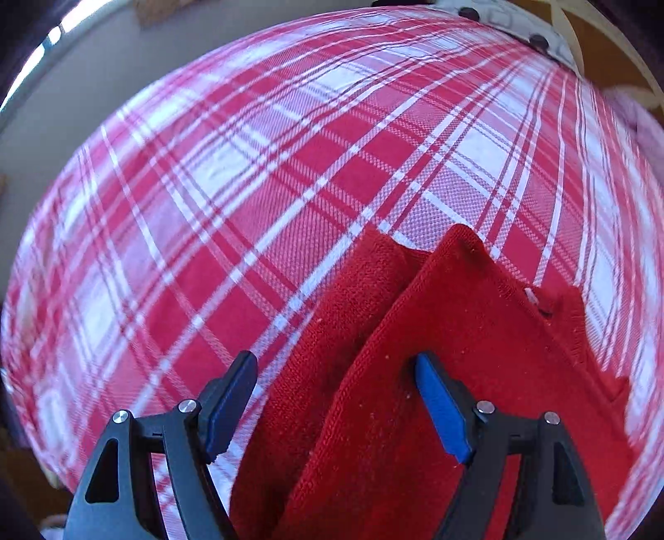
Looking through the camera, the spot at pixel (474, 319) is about twelve centimetres away.
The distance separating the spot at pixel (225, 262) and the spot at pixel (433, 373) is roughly thirteen centimetres.
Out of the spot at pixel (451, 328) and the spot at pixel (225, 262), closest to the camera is the spot at pixel (451, 328).
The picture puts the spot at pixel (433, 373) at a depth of nine centimetres.
